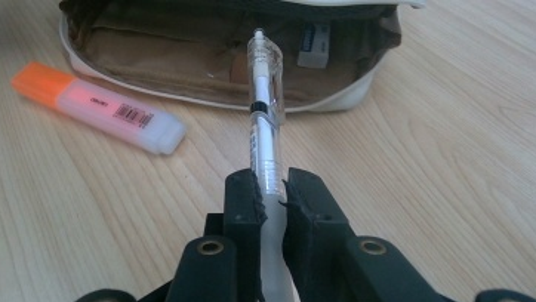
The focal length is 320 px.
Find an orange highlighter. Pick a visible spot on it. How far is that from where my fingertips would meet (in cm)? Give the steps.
Where the fingertips would meet: pixel (267, 196), depth ≈ 11.2 cm
Orange highlighter: pixel (99, 107), depth ≈ 19.1 cm
Ahead = object depth − fingertip depth = 19.1 − 11.2 = 7.9 cm
Right of the fingertips ≈ -9.4 cm
Down from the fingertips ≈ -4.8 cm
Distance = √(ahead² + right² + down²) = √(7.9² + (-9.4)² + (-4.8)²) = 13.2 cm
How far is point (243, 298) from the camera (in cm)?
7.6
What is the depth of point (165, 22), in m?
0.234
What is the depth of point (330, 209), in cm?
7.6
